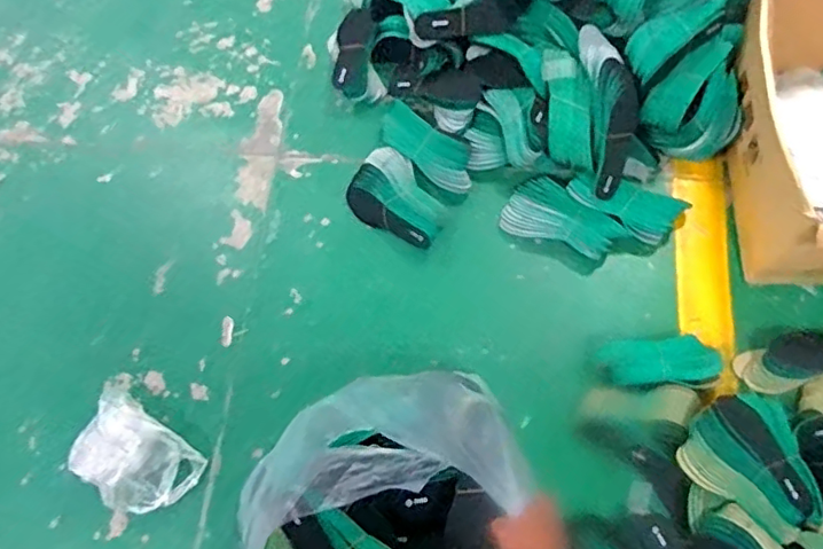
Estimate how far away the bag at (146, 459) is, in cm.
138.5
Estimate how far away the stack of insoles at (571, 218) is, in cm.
158.0
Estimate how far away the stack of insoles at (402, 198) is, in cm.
161.7
